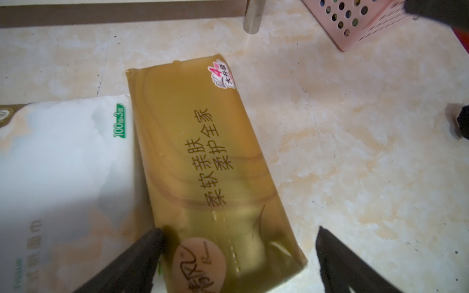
how far left-right is the gold pack located at (203,152) relative to the hand
Answer: 2.1 cm to the left
by how far is the gold pack located at (203,152) above or below the gripper axis in the wrist cam image
Answer: 3.9 cm up
If we only count the gripper's forward direction, how far is the gold pack located at (203,152) from the fingertips?
Answer: roughly 2.6 cm
